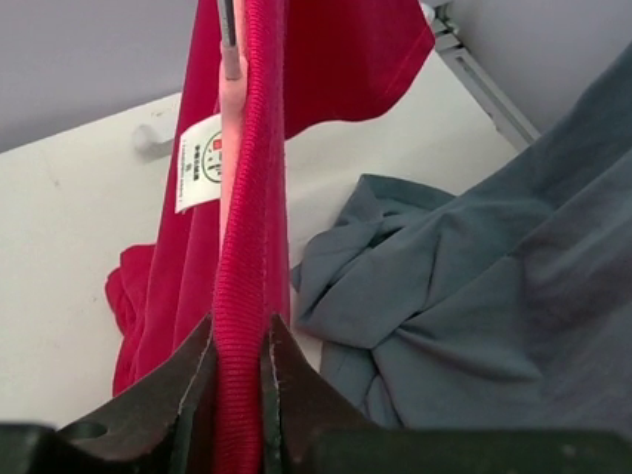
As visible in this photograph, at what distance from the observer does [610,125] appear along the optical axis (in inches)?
16.81

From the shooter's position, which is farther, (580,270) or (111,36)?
(111,36)

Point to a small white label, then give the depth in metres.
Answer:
(199, 163), 0.165 metres

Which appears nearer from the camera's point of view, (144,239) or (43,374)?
(43,374)

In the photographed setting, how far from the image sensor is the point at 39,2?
0.517m

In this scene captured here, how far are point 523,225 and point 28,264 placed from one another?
45.2 cm

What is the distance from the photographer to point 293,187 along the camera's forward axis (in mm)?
588

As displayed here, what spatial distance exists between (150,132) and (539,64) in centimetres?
41.9

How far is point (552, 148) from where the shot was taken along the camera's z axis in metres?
0.484

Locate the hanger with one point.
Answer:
(231, 122)

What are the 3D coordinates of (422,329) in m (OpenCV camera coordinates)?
(0.084, 0.074, 0.465)

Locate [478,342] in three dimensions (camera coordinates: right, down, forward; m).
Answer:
(0.123, 0.081, 0.449)

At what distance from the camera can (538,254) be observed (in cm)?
44.1

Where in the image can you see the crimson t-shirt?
(329,3)

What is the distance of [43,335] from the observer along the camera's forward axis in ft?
1.643

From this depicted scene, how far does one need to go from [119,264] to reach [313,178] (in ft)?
0.688

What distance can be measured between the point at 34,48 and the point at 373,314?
0.410 m

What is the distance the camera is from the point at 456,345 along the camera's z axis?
451mm

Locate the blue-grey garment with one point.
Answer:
(506, 314)

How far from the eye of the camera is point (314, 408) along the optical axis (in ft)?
0.282

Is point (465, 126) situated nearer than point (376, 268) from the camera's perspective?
No
